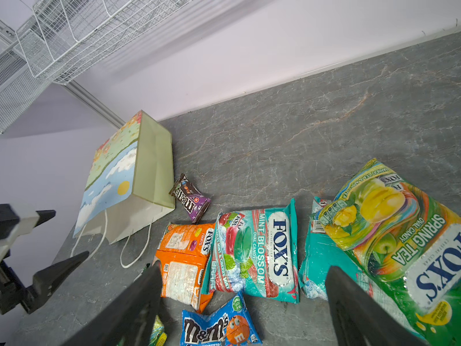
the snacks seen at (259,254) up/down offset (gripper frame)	Down 15.0 cm.
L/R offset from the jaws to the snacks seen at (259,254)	Right 2.6 cm.
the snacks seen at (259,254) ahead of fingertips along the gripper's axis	14.4 cm.
